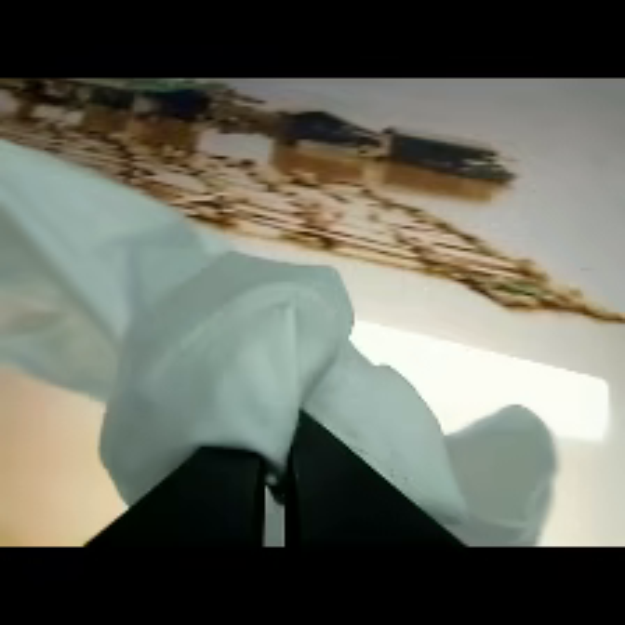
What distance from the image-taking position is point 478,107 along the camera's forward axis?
64.4 centimetres

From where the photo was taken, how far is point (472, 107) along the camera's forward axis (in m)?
0.64
